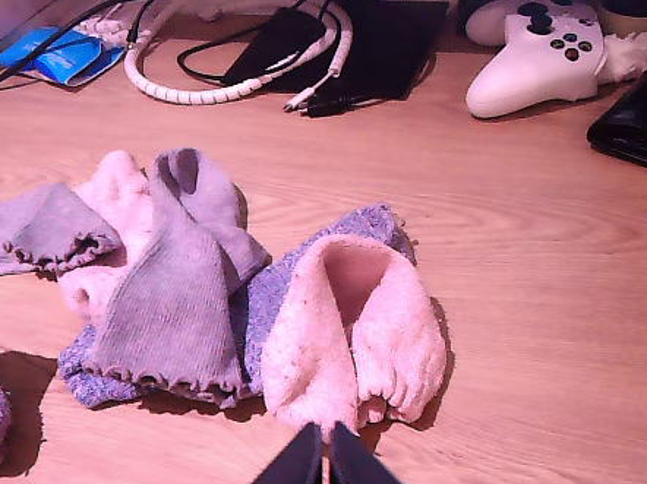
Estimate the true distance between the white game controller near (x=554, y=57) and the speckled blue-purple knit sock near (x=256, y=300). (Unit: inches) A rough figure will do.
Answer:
12 inches.
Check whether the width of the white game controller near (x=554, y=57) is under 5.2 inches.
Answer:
Yes.
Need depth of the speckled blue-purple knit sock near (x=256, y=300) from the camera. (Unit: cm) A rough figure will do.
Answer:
42 centimeters.
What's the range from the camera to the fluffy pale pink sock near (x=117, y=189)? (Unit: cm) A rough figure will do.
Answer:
51 centimeters.
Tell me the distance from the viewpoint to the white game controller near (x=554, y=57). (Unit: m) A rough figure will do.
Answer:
0.50 meters.
